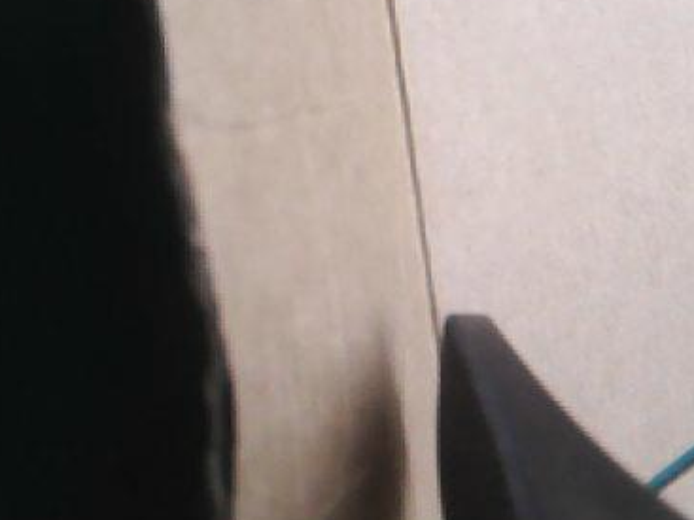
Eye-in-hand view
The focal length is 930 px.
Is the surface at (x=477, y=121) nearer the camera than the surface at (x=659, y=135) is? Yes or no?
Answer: yes
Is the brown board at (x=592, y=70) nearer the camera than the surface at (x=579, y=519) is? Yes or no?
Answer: no
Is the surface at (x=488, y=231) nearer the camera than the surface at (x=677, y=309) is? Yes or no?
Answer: yes
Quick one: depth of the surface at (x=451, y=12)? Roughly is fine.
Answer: around 18 cm
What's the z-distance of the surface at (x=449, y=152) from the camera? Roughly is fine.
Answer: around 18 cm
